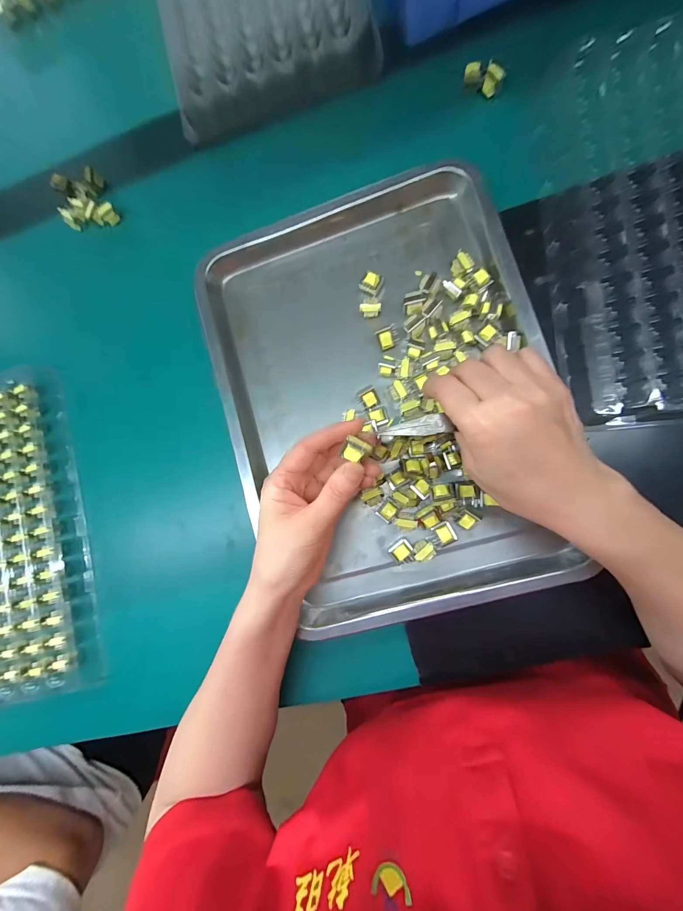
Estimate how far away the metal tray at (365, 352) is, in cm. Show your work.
Opposite edges: (342, 198), (444, 613)
Actual size ≈ 39.2 cm
Apparent size = √((444 − 342)² + (613 − 198)²) = 427 px
Focal length ≈ 330 px
Distance = focal length × actual size ÷ apparent size = 330 × 39.2 ÷ 427 = 30.3 cm
